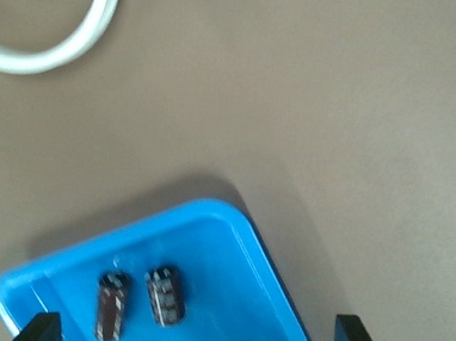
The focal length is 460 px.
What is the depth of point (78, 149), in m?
0.40
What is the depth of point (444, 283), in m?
0.39
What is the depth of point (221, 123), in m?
0.37
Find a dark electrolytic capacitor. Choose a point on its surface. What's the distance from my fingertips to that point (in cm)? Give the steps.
Where the fingertips would meet: pixel (198, 339), depth ≈ 16.4 cm
Dark electrolytic capacitor: pixel (164, 281), depth ≈ 39.5 cm
Forward = object depth - fingertip depth = 39.5 - 16.4 = 23.1 cm
Right of the fingertips ≈ -4.3 cm
Down from the fingertips ≈ 3.8 cm
Total distance = sqrt(forward^2 + right^2 + down^2) = sqrt(23.1^2 + (-4.3)^2 + 3.8^2) = 23.8 cm
